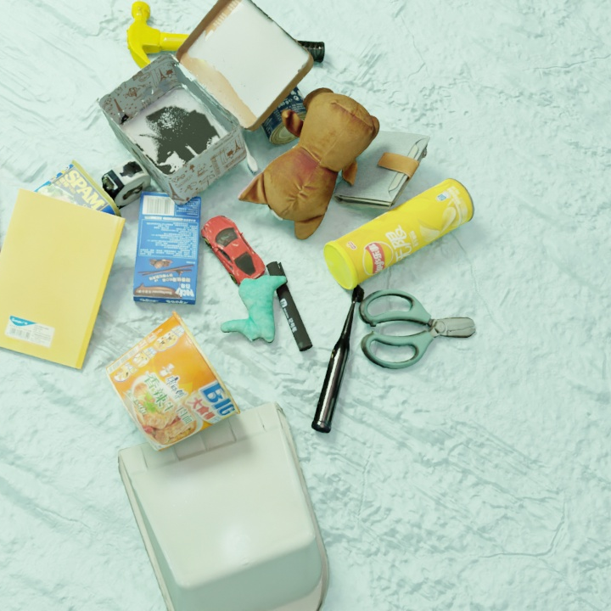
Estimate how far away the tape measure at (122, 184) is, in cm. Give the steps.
Edges: (109, 195), (143, 168)
Physical size across the view ≈ 6.0 cm
Apparent size = sqrt((143 - 109)^2 + (195 - 168)^2) = 43 px
Focal length ≈ 780 px
Depth = focal length * physical size / apparent size = 780 * 6.0 / 43 = 108.8 cm
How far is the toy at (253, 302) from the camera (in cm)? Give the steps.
Edges: (265, 274), (251, 341)
Physical size across the view ≈ 9.1 cm
Apparent size = sqrt((265 - 251)^2 + (341 - 274)^2) = 68 px
Depth = focal length * physical size / apparent size = 780 * 9.1 / 68 = 104.4 cm
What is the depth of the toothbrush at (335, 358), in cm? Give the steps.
Edges: (356, 285), (320, 432)
Physical size across the view ≈ 20.2 cm
Apparent size = sqrt((356 - 320)^2 + (432 - 285)^2) = 151 px
Depth = focal length * physical size / apparent size = 780 * 20.2 / 151 = 104.3 cm
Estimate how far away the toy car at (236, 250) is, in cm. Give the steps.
Edges: (212, 217), (255, 278)
Physical size across the view ≈ 10.3 cm
Apparent size = sqrt((255 - 212)^2 + (278 - 217)^2) = 75 px
Depth = focal length * physical size / apparent size = 780 * 10.3 / 75 = 107.1 cm
